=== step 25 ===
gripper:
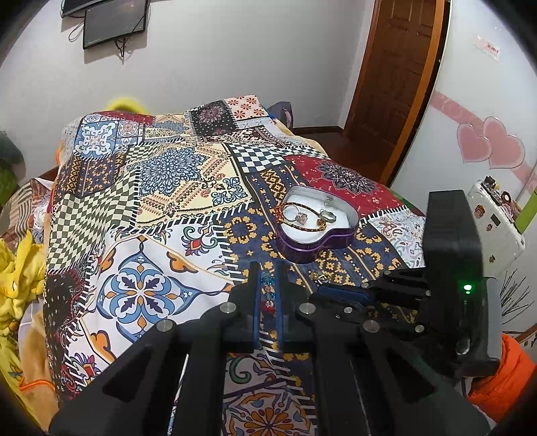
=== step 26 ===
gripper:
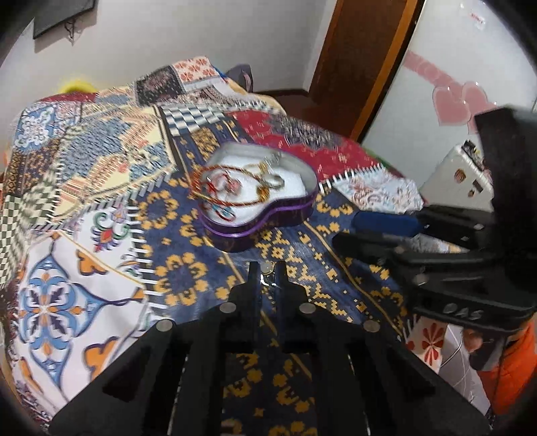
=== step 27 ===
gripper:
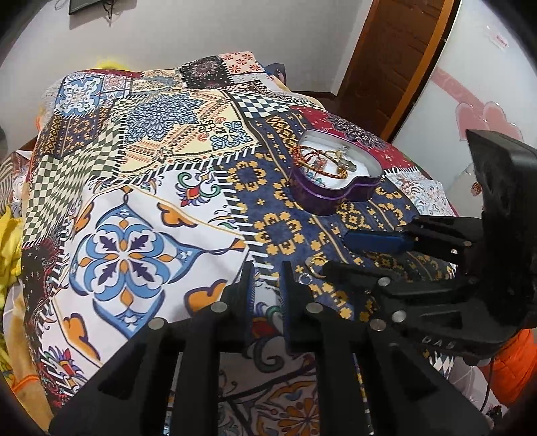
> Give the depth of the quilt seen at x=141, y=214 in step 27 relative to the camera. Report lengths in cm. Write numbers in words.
fifteen centimetres
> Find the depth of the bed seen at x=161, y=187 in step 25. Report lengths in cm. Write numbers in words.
twenty-nine centimetres
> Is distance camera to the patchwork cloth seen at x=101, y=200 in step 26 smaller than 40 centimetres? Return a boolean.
true
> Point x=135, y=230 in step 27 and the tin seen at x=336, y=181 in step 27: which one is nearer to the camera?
point x=135, y=230 in step 27
